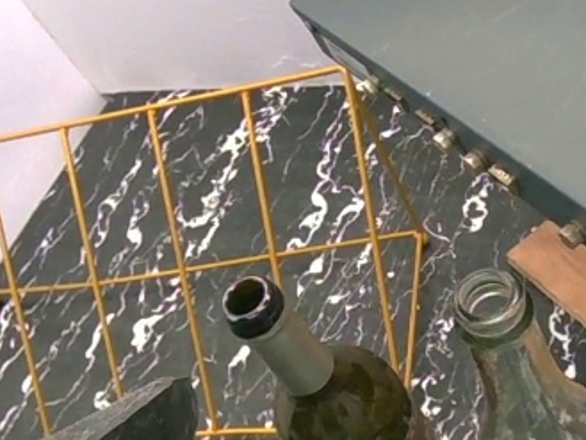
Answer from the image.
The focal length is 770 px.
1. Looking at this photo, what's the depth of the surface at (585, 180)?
29.4 cm.
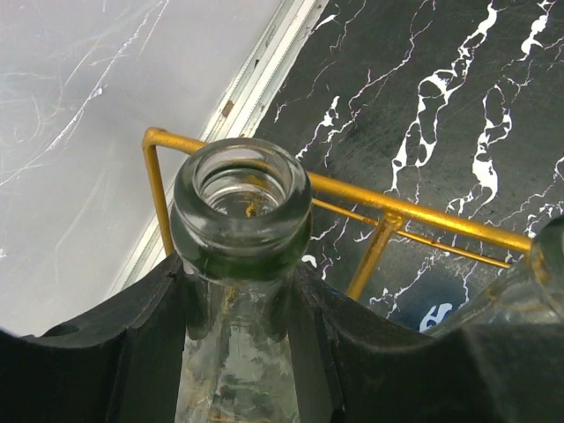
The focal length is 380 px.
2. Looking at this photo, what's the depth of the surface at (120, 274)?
37.3 cm.
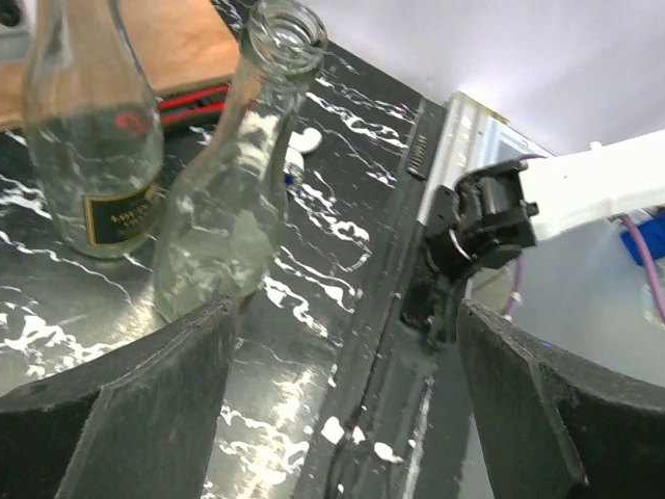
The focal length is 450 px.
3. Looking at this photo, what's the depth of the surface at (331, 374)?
42.7 cm.
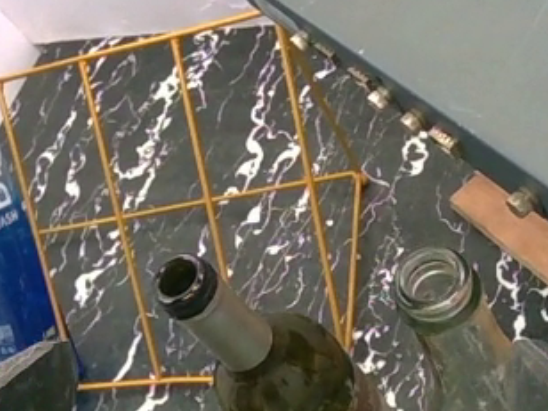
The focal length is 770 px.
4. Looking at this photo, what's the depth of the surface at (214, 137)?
81.9 cm.
